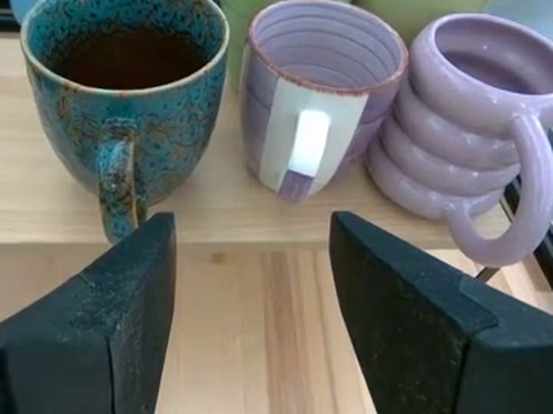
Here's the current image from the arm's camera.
Question: Quick sanity check: is the dark mug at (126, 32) closer than 100 mm to the end effector tips?
Answer: No.

Question: Looking at the image, how far left or right of the fingertips is the handle at (498, 251) (millimetres)? Positive means right.
Answer: 134

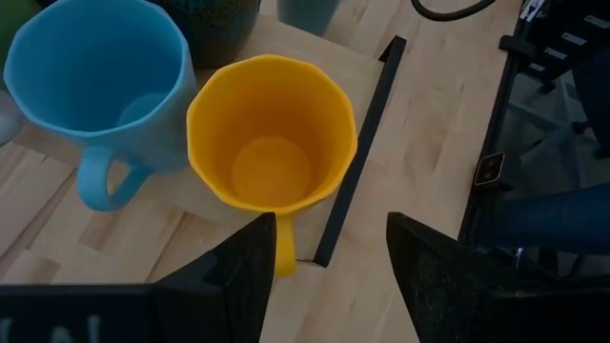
Question: Quick sanity check: is the yellow mug at (272, 138) closer than 200 mm to the end effector tips?
Answer: Yes.

Question: Looking at the image, how far left or right of the fingertips is the handle at (102, 201) (millimetres)? Positive means right.
Answer: -117

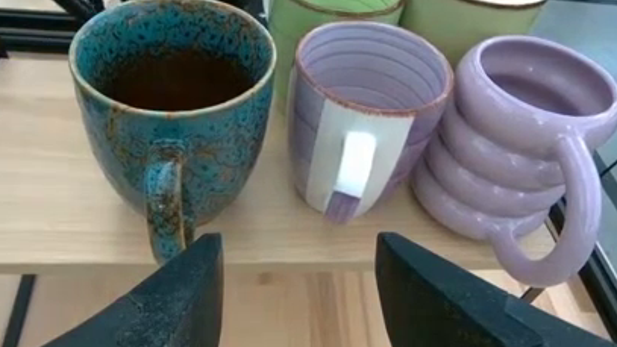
Question: Quick sanity check: is the dark mug at (173, 55) closer than 500 mm to the end effector tips?
Answer: Yes.

Question: Looking at the image, how far left or right of the fingertips is the handle at (169, 215) (millimetres)? Count right as positive.
Answer: -48

